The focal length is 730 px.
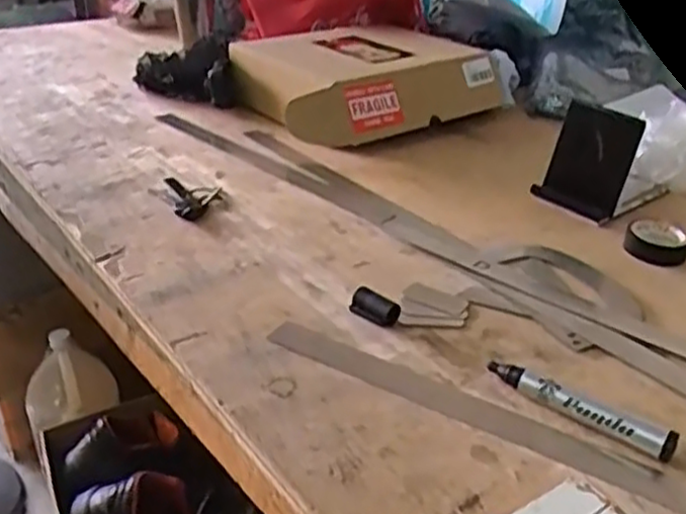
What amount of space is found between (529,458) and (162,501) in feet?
2.450

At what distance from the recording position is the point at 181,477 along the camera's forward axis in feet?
3.551

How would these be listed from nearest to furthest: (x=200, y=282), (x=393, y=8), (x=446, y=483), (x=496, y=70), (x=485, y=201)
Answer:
(x=446, y=483)
(x=200, y=282)
(x=485, y=201)
(x=496, y=70)
(x=393, y=8)

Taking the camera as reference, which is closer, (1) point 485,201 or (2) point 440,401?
(2) point 440,401

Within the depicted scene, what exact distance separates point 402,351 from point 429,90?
40.9 centimetres

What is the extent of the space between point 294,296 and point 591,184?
1.017ft

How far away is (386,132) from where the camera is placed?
0.795 meters

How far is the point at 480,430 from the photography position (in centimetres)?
44.4

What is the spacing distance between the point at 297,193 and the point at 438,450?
338mm

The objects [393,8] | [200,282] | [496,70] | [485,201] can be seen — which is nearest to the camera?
[200,282]

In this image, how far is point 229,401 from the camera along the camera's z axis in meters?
0.456

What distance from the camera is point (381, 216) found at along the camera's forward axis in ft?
2.141

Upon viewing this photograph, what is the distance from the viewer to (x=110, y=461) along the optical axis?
1.095m

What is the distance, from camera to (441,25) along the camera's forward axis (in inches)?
42.32

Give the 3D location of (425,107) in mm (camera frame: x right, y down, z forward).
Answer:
(92, -167, 823)

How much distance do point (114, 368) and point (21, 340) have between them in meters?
0.159

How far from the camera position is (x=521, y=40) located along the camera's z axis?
104.9cm

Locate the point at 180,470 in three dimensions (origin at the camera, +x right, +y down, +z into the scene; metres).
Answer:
(-0.240, 0.316, 1.086)

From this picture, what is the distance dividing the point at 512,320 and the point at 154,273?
0.276 metres

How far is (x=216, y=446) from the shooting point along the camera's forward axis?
548mm

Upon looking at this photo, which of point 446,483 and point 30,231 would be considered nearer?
point 446,483

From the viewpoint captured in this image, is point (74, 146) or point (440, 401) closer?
point (440, 401)

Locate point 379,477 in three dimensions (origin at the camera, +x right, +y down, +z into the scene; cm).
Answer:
(2.1, 12.2, 40.8)
